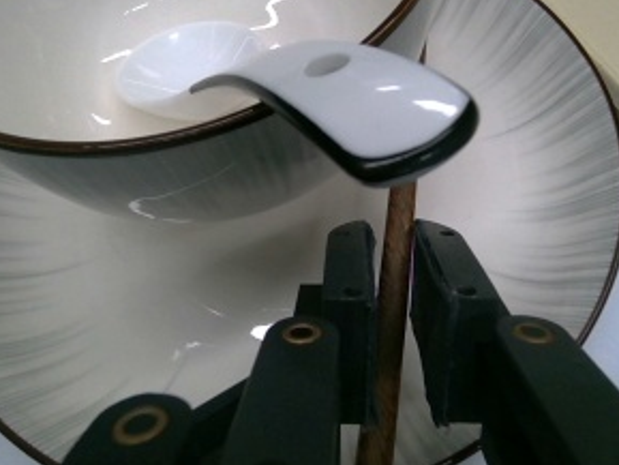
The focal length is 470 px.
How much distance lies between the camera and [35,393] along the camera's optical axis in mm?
111

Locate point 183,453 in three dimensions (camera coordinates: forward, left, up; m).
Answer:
(0.054, 0.014, -0.025)

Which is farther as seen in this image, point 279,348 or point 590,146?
point 590,146

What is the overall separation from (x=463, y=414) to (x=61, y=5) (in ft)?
0.449

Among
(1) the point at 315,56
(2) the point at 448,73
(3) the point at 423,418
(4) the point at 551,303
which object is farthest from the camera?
(2) the point at 448,73

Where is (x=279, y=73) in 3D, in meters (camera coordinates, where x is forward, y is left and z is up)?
(0.063, 0.004, 0.021)

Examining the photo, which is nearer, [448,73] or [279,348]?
[279,348]

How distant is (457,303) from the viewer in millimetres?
70

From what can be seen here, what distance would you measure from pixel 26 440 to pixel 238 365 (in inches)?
1.87

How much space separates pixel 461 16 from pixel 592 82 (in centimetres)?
5.1

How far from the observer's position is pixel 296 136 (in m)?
0.078

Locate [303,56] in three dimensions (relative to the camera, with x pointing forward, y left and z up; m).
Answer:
(0.063, 0.001, 0.024)

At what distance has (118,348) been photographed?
0.129 meters

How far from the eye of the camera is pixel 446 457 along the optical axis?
0.077m

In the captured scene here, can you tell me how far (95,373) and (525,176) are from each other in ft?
0.427

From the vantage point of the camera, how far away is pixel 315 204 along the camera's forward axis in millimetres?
141

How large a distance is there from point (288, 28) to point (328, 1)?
0.049ft

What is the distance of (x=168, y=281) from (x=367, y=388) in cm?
8.1

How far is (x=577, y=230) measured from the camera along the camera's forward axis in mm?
111

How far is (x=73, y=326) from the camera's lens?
12.9 cm

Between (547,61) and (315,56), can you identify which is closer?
(315,56)

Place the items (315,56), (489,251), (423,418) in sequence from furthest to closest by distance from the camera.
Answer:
(489,251)
(423,418)
(315,56)

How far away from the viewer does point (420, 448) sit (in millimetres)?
79
